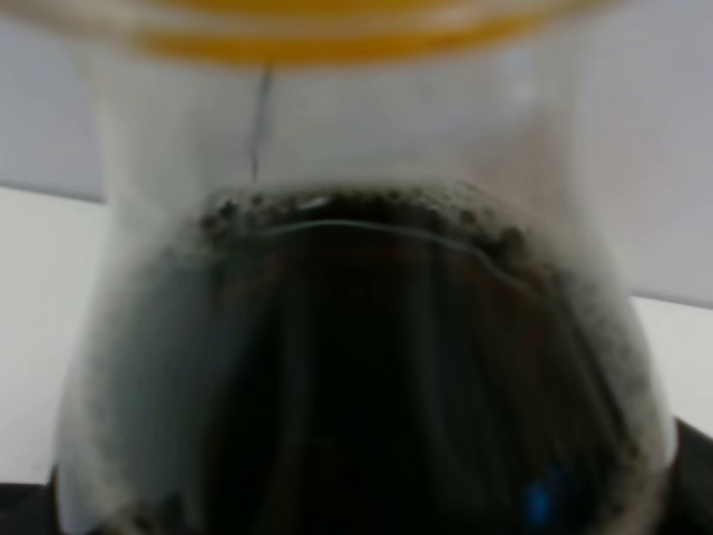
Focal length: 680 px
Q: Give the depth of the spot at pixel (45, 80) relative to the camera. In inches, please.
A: 14.2 inches.
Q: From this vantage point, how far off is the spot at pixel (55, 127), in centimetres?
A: 38.3 centimetres.
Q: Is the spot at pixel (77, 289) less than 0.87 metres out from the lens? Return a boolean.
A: True
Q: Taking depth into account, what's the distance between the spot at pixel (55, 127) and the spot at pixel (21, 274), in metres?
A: 0.084 metres.
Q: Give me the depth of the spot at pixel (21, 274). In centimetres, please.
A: 36.8 centimetres.
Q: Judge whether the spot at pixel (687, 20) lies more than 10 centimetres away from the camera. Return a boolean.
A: True
